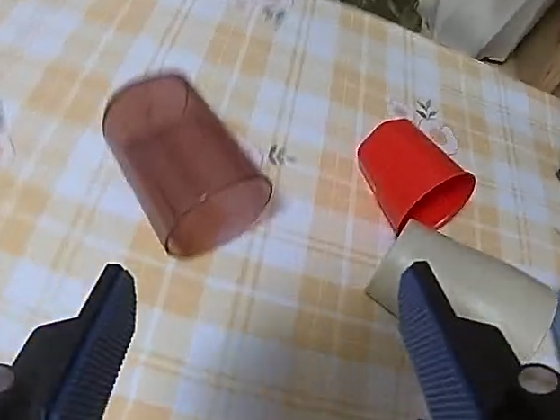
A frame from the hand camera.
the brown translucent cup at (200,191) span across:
0.06 m.
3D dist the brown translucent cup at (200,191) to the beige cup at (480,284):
0.16 m.
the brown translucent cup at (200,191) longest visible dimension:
0.11 m.
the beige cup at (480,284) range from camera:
0.29 m.
